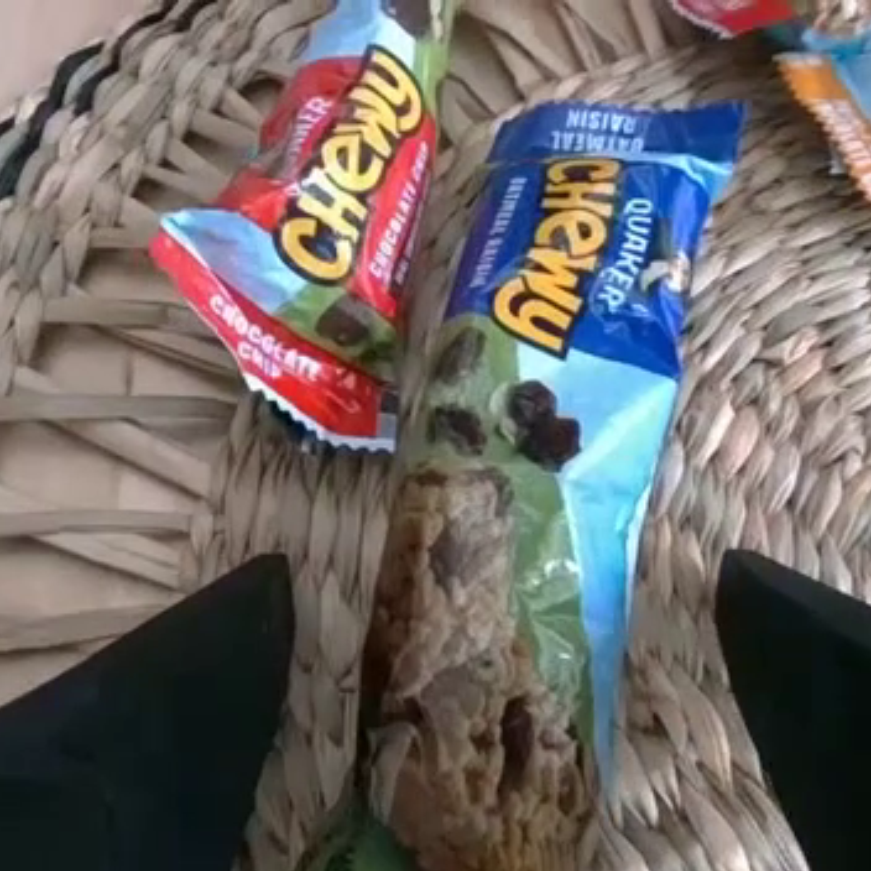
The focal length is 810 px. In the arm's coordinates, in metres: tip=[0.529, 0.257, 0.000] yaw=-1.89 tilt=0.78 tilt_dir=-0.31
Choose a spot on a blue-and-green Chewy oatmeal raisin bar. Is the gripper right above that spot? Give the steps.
Blue-and-green Chewy oatmeal raisin bar: pixel (540, 446)
Going straight down, the gripper lands at: (496, 586)
Offset right in the picture ≈ 0.004 m
Offset up in the picture ≈ 0.012 m
Picture right, in the arm's axes = (cos(yaw), sin(yaw)) = (cos(-1.89), sin(-1.89)) = (-0.314, -0.949)
Picture up, in the arm's axes = (-sin(yaw), cos(yaw)) = (0.949, -0.314)
Move = offset right × picture right + offset up × picture up = 0.004 × (-0.314, -0.949) + 0.012 × (0.949, -0.314) = (0.010, -0.008) m
Target = tip + move = (0.529, 0.257) + (0.010, -0.008) = (0.539, 0.249) m
Distance to move = √(0.010² + (-0.008)²) = 0.013 m
Lined up (within 0.02 m)? 0.013 < 0.02, so yes
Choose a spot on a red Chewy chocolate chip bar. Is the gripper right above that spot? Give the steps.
Red Chewy chocolate chip bar: pixel (330, 223)
Going straight down, the gripper lands at: (496, 586)
Offset right in the picture ≈ -0.022 m
Offset up in the picture ≈ 0.044 m
Picture right, in the arm's axes = (cos(yaw), sin(yaw)) = (cos(-1.89), sin(-1.89)) = (-0.314, -0.949)
Picture up, in the arm's axes = (-sin(yaw), cos(yaw)) = (0.949, -0.314)
Move = offset right × picture right + offset up × picture up = -0.022 × (-0.314, -0.949) + 0.044 × (0.949, -0.314) = (0.049, 0.007) m
Target = tip + move = (0.529, 0.257) + (0.049, 0.007) = (0.578, 0.264) m
Distance to move = √(0.049² + 0.007²) = 0.049 m
Lined up (within 0.02 m)? 0.049 ≥ 0.02, so no
